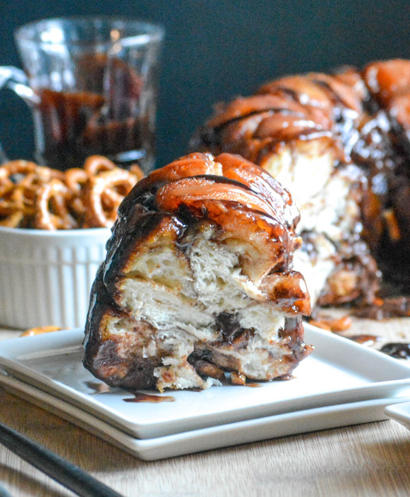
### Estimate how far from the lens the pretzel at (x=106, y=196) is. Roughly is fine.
The pretzel at (x=106, y=196) appears at a camera distance of 63 cm.

